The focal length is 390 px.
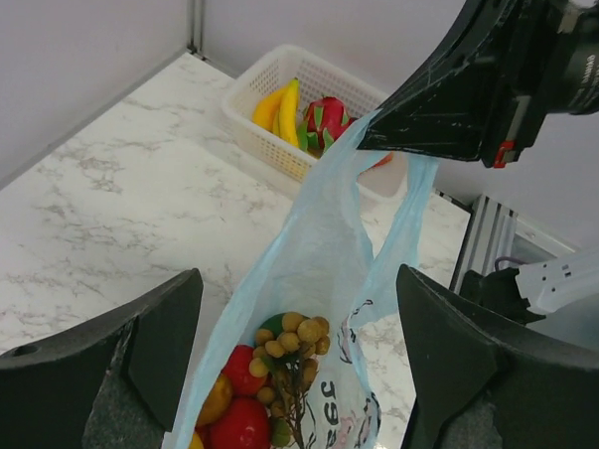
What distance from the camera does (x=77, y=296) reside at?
1.764 feet

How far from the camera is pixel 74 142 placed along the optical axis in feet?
2.18

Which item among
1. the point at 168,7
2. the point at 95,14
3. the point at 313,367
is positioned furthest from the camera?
the point at 168,7

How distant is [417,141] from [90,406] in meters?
0.23

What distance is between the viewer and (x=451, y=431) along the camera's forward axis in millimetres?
95

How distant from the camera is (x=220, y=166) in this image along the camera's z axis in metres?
0.71

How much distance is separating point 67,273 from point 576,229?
947 mm

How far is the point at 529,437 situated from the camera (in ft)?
0.21

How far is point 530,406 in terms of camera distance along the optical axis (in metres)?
0.06

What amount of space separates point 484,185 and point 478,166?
0.164ft

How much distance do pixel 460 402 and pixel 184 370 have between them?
8.5 cm

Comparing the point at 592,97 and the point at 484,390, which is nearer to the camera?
the point at 484,390

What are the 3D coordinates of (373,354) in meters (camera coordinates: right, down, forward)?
(0.114, 0.202, 0.601)

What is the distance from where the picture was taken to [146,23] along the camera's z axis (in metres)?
0.72

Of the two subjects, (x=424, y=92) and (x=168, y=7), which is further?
(x=168, y=7)

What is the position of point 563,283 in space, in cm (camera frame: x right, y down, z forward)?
(34.3, 7.7, 49.7)

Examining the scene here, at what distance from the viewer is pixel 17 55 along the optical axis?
1.729ft

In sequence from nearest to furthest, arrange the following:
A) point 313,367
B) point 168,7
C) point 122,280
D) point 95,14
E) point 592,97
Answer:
point 592,97
point 313,367
point 122,280
point 95,14
point 168,7

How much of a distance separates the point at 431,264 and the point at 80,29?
0.70 m

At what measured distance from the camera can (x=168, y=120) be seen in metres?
0.74

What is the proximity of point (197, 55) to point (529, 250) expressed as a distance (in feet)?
2.75

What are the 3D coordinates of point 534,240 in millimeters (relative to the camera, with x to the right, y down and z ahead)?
(499, 35, 815)
